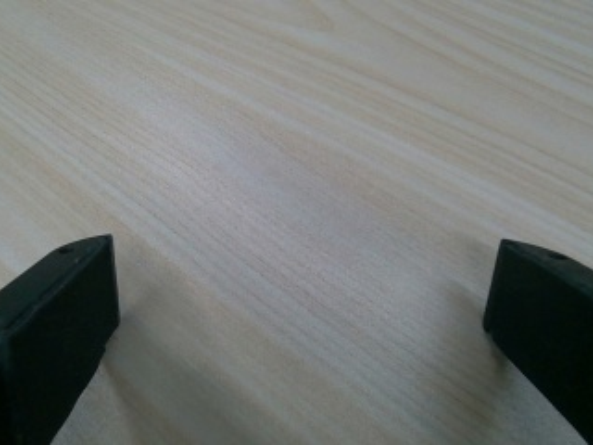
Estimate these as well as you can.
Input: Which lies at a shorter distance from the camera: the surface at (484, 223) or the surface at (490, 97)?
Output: the surface at (484, 223)
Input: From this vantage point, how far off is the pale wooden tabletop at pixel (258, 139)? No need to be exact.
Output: 0.12 meters
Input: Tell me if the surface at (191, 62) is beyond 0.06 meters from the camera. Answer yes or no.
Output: yes
